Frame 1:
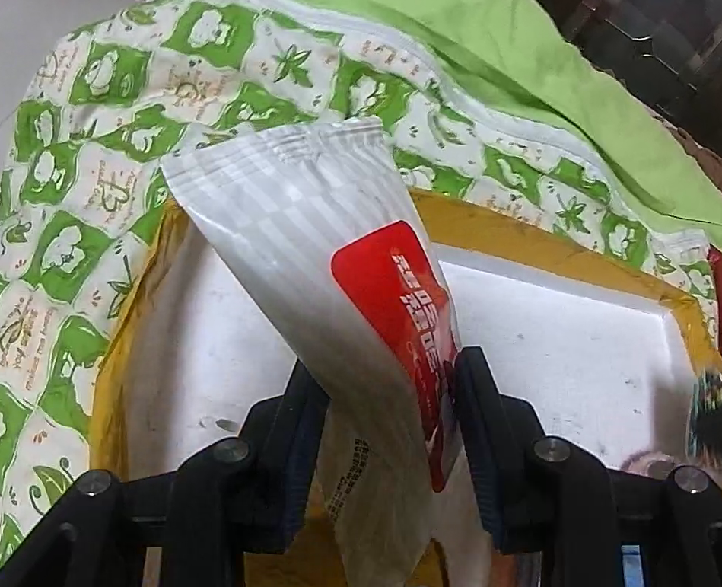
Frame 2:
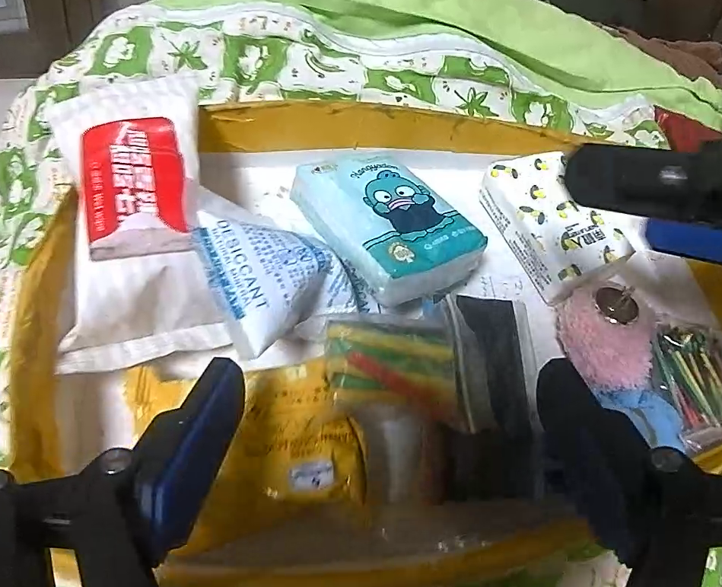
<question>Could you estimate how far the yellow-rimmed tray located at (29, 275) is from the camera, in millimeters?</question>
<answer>135 millimeters</answer>
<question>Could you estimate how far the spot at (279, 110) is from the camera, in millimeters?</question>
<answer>202 millimeters</answer>
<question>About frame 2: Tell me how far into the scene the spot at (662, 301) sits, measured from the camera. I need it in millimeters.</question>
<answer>205 millimeters</answer>
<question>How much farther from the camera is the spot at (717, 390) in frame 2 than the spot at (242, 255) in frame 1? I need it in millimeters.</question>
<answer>75 millimeters</answer>
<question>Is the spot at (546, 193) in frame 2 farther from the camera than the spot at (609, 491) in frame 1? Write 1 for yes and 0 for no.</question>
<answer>1</answer>
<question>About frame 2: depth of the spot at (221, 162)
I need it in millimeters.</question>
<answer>217 millimeters</answer>
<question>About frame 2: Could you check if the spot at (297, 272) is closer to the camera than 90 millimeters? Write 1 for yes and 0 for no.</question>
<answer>0</answer>
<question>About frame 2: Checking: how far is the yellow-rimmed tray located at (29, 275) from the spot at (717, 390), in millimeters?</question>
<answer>276 millimeters</answer>
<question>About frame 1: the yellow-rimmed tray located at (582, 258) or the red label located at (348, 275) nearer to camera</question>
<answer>The red label</answer>
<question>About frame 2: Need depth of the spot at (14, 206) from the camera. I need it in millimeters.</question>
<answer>227 millimeters</answer>
